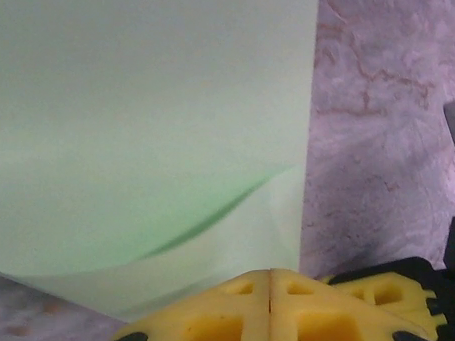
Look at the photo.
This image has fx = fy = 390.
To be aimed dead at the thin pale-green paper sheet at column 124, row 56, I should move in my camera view up.
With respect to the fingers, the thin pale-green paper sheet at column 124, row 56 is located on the left.
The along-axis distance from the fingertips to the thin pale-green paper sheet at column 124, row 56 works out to 2.3 cm.
